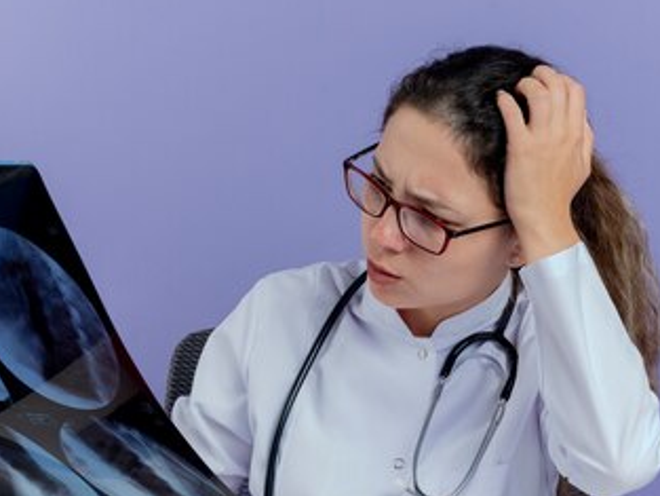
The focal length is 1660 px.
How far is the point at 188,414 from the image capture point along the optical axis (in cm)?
183

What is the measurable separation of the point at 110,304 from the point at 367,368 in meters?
0.64

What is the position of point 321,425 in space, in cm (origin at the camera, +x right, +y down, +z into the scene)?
(-1, 19, 180)

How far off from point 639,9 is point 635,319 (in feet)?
2.23

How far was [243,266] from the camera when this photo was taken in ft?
7.74

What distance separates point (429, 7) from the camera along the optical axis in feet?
7.75

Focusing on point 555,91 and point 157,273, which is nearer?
point 555,91

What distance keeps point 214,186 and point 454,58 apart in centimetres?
65

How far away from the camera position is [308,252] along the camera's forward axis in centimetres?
236

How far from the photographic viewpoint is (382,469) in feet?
5.79

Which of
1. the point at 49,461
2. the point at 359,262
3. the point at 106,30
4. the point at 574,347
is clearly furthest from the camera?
the point at 106,30

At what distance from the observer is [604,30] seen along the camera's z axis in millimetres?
2368

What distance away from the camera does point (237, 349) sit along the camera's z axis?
1847mm

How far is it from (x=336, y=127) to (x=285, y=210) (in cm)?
14

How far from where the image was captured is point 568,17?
7.76 feet

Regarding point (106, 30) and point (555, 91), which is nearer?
point (555, 91)

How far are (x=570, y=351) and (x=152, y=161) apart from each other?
3.04ft

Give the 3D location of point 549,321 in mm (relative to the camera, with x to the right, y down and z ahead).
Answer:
(211, 71, 1599)

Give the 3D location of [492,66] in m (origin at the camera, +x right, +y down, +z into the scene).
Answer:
(0.17, -0.19, 1.76)

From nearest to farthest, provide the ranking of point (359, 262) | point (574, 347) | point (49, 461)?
point (49, 461)
point (574, 347)
point (359, 262)

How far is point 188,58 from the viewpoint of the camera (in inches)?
92.7

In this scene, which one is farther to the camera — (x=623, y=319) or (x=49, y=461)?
(x=623, y=319)

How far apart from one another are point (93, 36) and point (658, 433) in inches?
42.4
